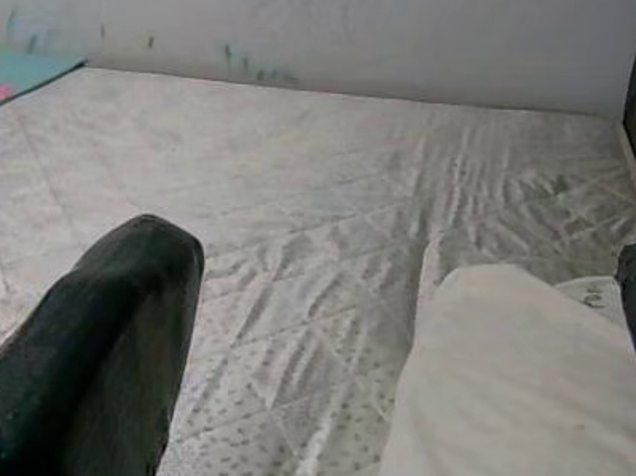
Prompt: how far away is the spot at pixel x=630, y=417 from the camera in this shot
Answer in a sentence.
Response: It's 408 mm away.

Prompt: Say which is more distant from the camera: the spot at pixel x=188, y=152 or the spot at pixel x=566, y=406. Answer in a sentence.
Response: The spot at pixel x=188, y=152 is the farther one.

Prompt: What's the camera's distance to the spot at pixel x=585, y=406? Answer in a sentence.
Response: The spot at pixel x=585, y=406 sits about 417 mm away.

